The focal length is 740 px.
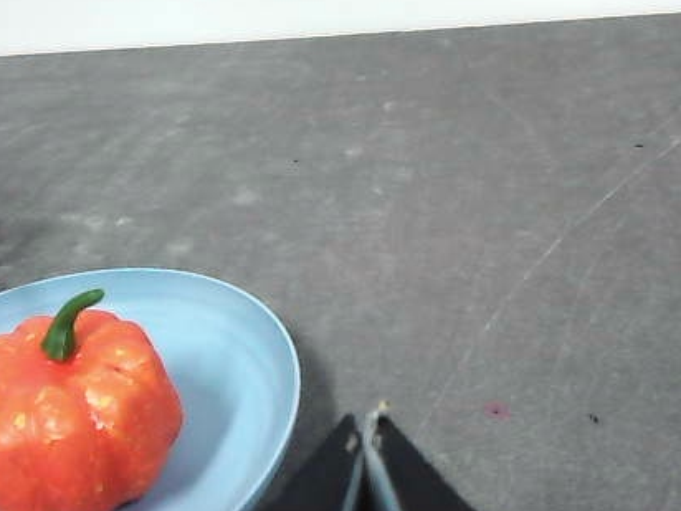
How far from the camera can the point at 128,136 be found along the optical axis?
0.583 meters

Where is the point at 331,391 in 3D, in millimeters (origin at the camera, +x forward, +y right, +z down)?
(316, -4, 58)

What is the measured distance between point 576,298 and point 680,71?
309 millimetres

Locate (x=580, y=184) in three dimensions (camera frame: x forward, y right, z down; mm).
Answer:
(439, 142, -42)

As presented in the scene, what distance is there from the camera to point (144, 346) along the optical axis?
0.268 meters

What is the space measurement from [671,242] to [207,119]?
36.4 centimetres

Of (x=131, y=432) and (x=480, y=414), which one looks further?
(x=480, y=414)

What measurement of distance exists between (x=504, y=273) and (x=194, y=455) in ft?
0.577

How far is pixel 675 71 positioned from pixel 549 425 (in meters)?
0.392

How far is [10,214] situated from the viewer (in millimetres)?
491

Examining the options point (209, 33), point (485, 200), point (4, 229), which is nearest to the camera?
point (485, 200)

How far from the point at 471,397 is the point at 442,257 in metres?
0.106

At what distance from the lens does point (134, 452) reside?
9.85 inches

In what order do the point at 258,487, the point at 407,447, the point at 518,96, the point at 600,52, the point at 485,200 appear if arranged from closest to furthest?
1. the point at 407,447
2. the point at 258,487
3. the point at 485,200
4. the point at 518,96
5. the point at 600,52

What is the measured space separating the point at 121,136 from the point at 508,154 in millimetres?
296

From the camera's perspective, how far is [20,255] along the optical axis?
44.5cm

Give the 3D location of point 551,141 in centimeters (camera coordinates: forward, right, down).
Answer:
(49.3, 13.9, -7.5)

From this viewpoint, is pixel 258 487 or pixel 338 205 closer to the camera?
pixel 258 487

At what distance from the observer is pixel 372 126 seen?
550 mm

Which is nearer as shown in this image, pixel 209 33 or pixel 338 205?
pixel 338 205

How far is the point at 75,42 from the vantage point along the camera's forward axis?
0.805 m

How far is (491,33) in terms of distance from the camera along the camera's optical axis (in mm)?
701

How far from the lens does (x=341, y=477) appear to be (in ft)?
0.332
